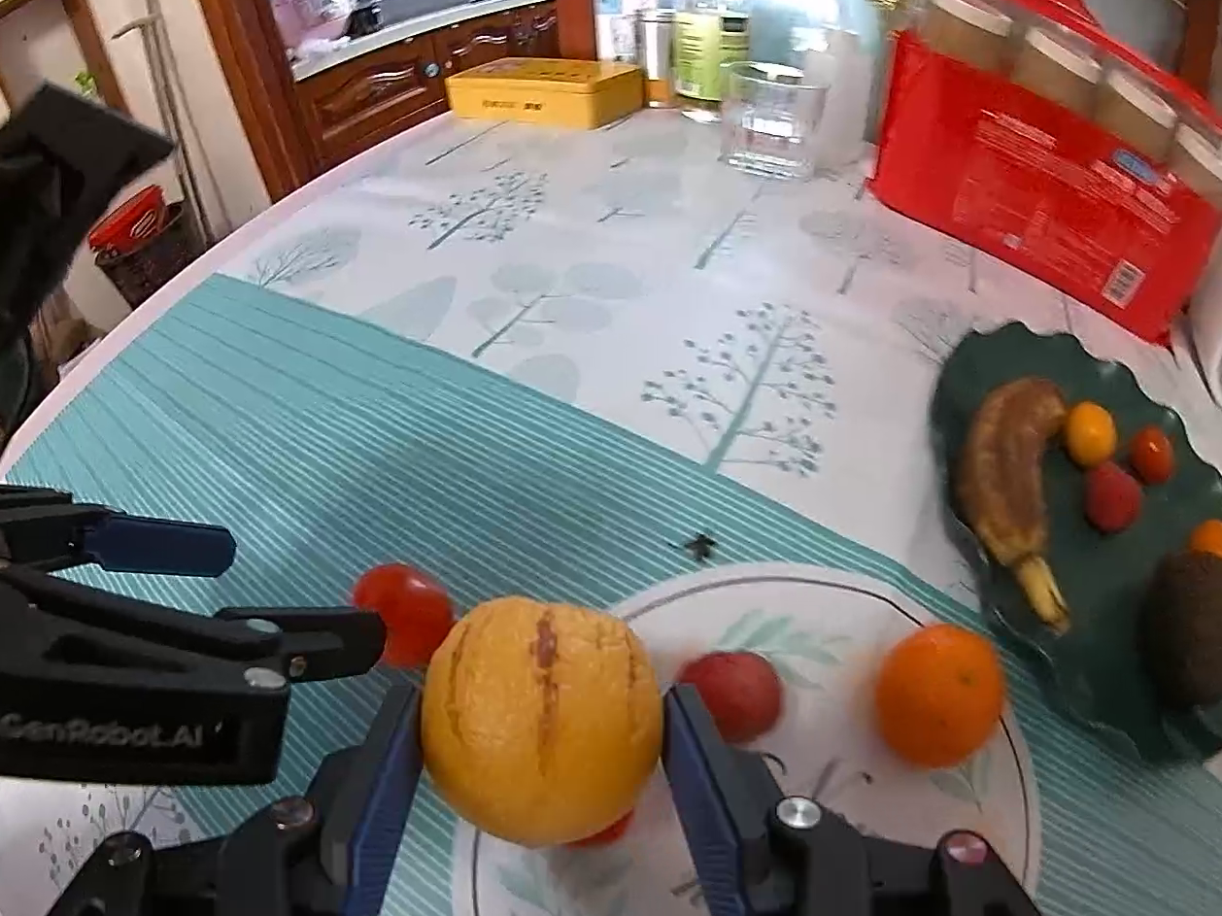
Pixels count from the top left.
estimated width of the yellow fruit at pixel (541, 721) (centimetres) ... 4.5
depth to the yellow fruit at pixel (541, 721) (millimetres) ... 97
